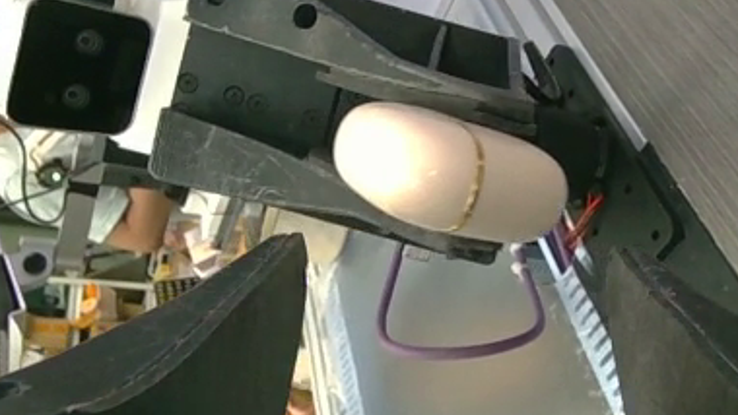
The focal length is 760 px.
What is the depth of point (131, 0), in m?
0.251
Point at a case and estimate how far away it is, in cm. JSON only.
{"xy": [445, 175], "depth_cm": 15.0}
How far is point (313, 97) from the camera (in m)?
0.243
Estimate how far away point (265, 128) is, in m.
0.244
